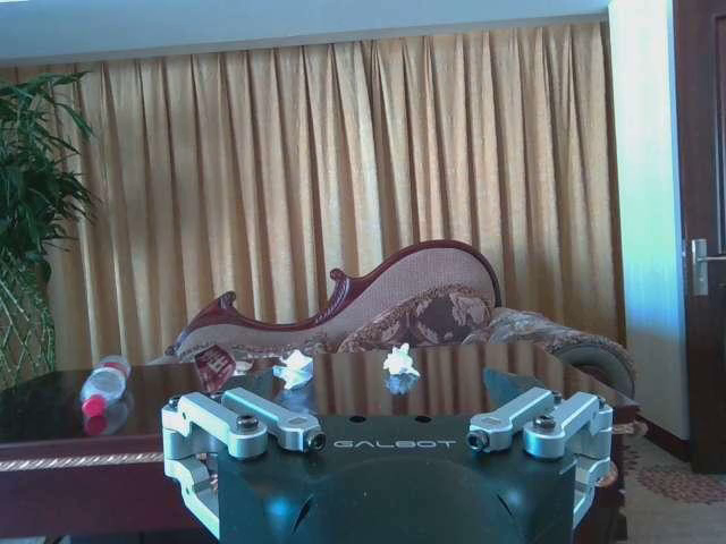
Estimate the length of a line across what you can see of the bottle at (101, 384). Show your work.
True size ≈ 6.6 cm
Edges: (89, 375), (119, 397)
Apparent size = √((119 - 89)² + (397 - 375)²) = 37 px
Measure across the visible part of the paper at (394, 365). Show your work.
True size ≈ 5.6 cm
Edges: (385, 369), (412, 359)
Apparent size = √((412 - 385)² + (369 - 359)²) = 29 px
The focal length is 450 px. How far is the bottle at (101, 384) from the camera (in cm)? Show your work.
Distance from the camera = focal length · true size / apparent size = 450 · 6.6 / 37 = 80.3 cm
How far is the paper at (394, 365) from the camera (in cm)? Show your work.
Distance from the camera = focal length · true size / apparent size = 450 · 5.6 / 29 = 86.9 cm
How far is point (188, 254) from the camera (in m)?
2.815
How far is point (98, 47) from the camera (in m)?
2.456
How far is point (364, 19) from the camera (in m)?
2.392
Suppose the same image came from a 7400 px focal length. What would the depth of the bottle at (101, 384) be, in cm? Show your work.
Distance from the camera = focal length · true size / apparent size = 7400 · 6.6 / 37 = 1320.0 cm
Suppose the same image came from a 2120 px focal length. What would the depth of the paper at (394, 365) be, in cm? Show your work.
Distance from the camera = focal length · true size / apparent size = 2120 · 5.6 / 29 = 409.4 cm
